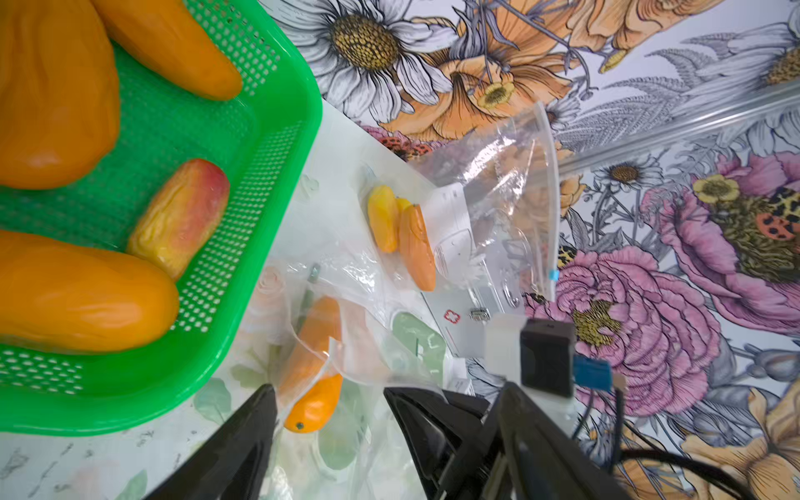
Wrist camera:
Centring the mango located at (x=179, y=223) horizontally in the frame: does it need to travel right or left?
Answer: Right
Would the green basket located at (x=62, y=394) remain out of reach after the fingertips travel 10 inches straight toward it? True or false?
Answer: False
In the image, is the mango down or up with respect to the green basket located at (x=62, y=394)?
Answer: Up
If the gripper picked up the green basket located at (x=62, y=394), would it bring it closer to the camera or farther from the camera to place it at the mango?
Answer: Farther
